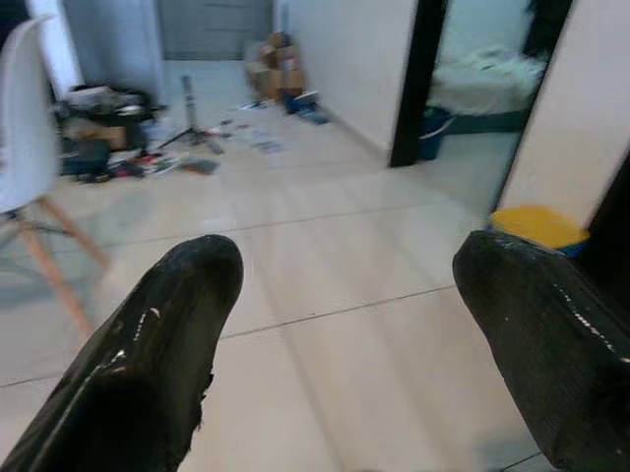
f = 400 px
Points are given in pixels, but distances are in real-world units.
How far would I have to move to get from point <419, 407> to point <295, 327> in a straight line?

approx. 39.3 centimeters

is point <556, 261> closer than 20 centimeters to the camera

yes

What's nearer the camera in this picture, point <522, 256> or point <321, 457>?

point <522, 256>

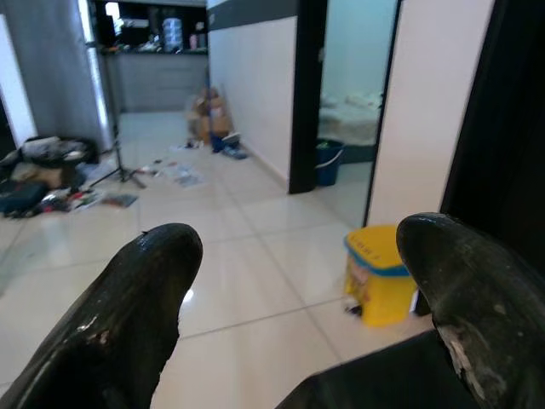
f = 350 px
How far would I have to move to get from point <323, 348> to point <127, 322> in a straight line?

approx. 106.3 centimeters

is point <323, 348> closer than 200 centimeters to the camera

yes

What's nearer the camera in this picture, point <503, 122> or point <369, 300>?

point <503, 122>

